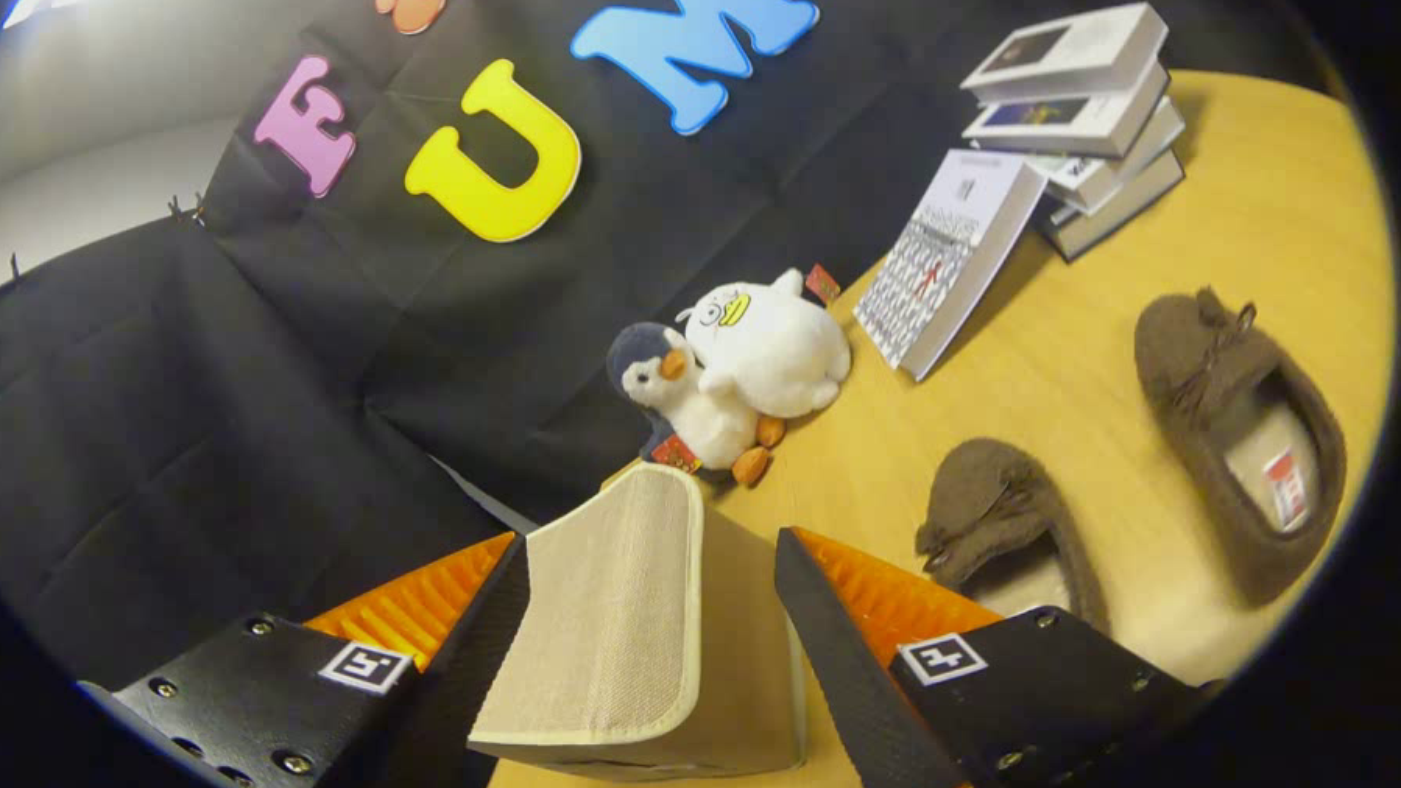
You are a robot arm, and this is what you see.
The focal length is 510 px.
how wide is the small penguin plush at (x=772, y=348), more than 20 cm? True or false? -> False
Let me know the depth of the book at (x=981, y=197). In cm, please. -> 40.1 cm.
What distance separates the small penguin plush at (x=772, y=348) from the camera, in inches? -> Around 21.0 in.
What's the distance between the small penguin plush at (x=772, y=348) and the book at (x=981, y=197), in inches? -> Straight line: 11.2 in.
